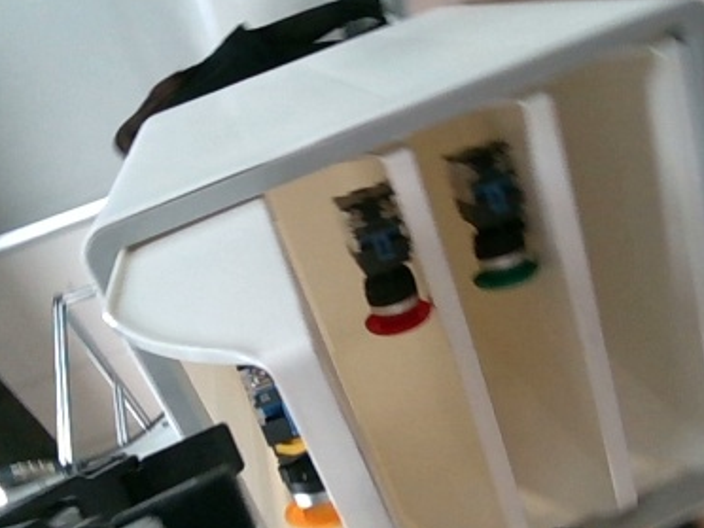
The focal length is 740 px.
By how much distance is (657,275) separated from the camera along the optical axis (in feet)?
1.36

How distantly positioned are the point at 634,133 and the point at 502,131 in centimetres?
7.0

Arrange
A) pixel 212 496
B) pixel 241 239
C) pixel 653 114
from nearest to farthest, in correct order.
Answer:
pixel 212 496, pixel 241 239, pixel 653 114

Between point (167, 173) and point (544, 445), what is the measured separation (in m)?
0.29

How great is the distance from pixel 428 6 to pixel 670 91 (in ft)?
1.42

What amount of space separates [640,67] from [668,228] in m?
0.09

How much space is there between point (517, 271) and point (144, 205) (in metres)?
0.21

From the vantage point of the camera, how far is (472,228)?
1.393 ft

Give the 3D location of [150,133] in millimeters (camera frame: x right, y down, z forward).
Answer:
(-143, -93, 531)

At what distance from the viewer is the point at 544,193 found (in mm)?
353

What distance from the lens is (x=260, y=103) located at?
471mm

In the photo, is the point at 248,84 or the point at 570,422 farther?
the point at 248,84

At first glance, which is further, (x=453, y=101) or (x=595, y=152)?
(x=595, y=152)

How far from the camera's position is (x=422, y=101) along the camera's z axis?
307mm

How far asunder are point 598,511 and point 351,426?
0.25m

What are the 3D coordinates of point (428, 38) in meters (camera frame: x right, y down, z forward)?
(0.050, -0.145, 0.478)

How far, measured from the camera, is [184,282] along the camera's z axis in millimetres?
271

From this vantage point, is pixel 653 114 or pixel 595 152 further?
pixel 595 152

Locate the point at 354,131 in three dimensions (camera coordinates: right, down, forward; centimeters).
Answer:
(0.1, -5.4, 30.5)

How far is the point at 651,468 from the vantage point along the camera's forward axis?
0.43m

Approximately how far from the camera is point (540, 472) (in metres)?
0.46

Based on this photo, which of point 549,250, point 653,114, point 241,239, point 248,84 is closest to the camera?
point 241,239

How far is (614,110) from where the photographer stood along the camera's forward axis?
389mm
